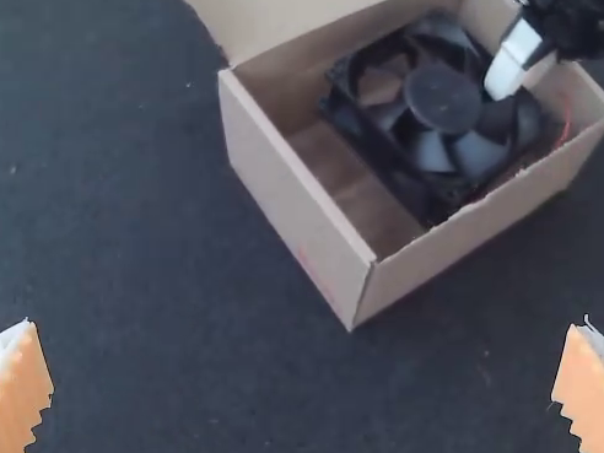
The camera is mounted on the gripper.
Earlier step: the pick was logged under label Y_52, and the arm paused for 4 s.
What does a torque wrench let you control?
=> It lets you control how tightly a bolt or nut is turned.
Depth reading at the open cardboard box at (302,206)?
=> approximately 31.9 cm
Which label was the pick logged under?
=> The pick was logged under label Y_52.
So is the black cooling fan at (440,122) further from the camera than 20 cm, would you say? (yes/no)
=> yes
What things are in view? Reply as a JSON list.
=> ["cooling fan", "open cardboard box", "orange gripper fingers", "white-tipped black object"]
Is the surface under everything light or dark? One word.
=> Dark
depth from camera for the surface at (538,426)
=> approximately 34.2 cm
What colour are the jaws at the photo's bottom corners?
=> The jaws are orange.
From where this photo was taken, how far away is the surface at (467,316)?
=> approximately 37.0 cm
